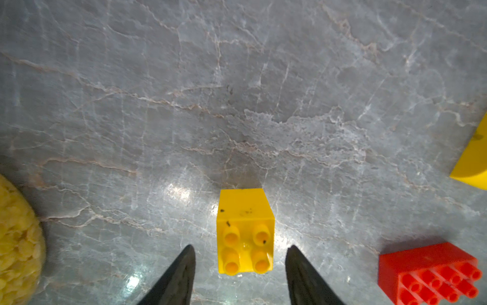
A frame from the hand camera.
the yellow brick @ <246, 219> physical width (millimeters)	31
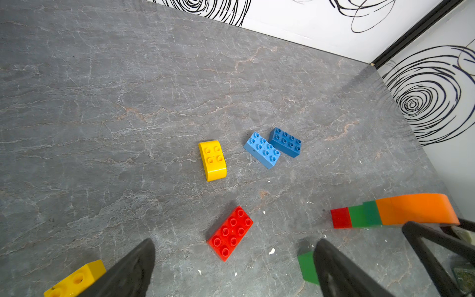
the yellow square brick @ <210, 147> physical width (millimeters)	34
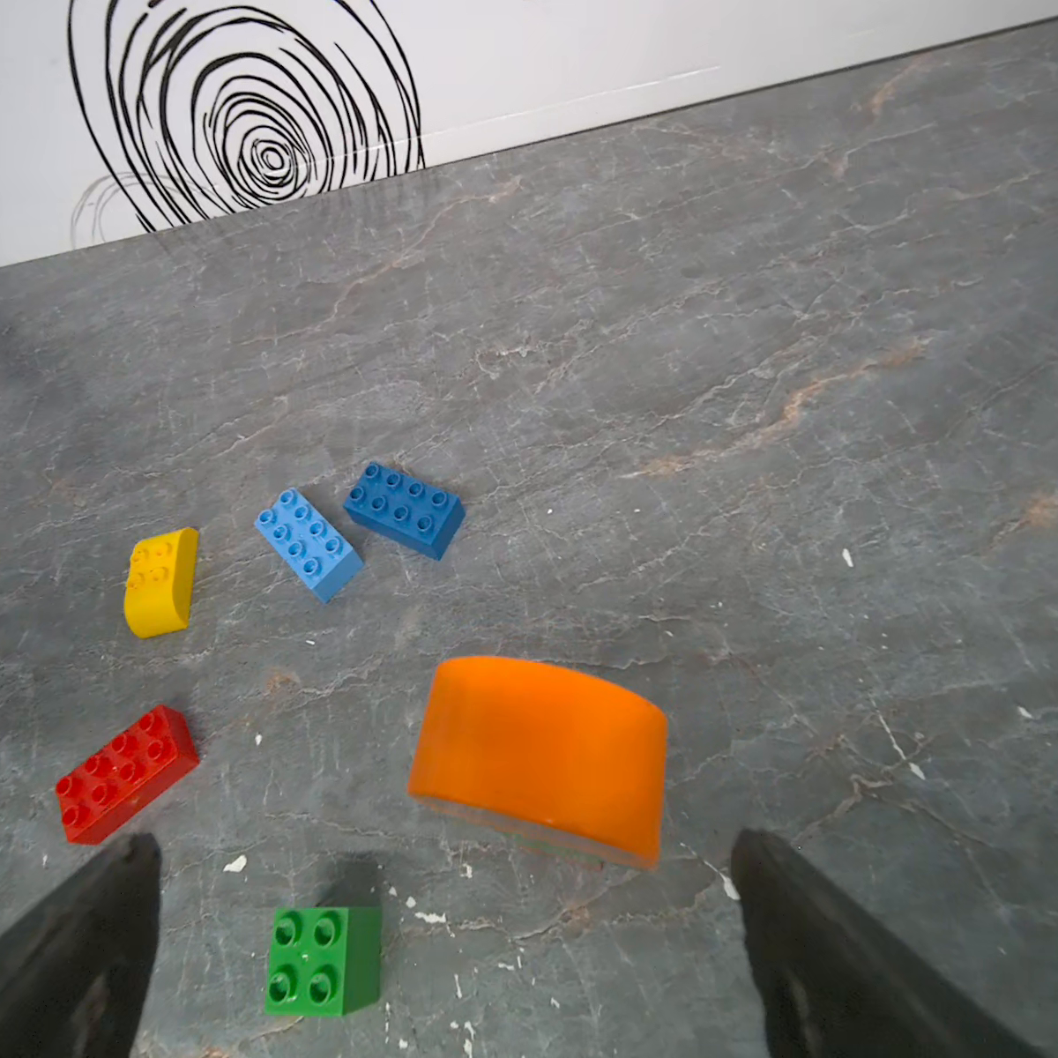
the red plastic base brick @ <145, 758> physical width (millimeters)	35
